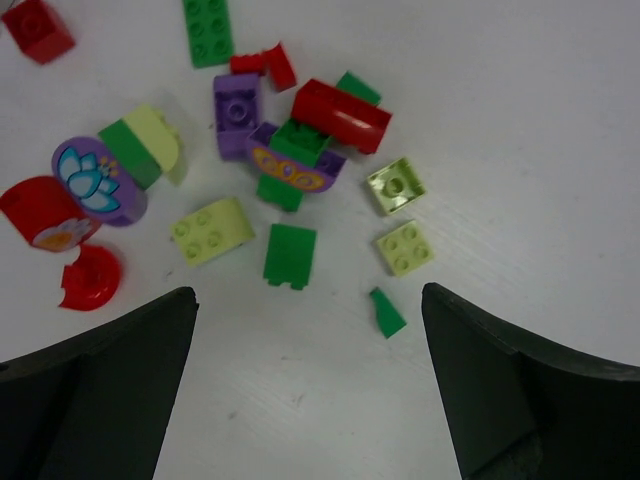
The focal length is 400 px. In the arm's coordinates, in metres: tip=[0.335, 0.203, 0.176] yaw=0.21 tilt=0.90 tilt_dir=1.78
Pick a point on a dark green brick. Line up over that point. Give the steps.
Dark green brick: at (290, 254)
Where the gripper would land: (318, 274)
Error right in the image ≈ -0.018 m
Error up in the image ≈ 0.015 m
Image right, in the arm's axes = (cos(yaw), sin(yaw)) = (cos(0.21), sin(0.21)) = (0.978, 0.208)
Image up, in the arm's axes = (-sin(yaw), cos(yaw)) = (-0.208, 0.978)
Move = error right · image right + error up · image up = -0.018 · (0.978, 0.208) + 0.015 · (-0.208, 0.978) = (-0.021, 0.011) m
New position = tip + move = (0.335, 0.203) + (-0.021, 0.011) = (0.314, 0.214) m
Distance to move = √((-0.021)² + 0.011²) = 0.024 m
Lined up already (within 0.02 m)? 0.024 ≥ 0.02, so no
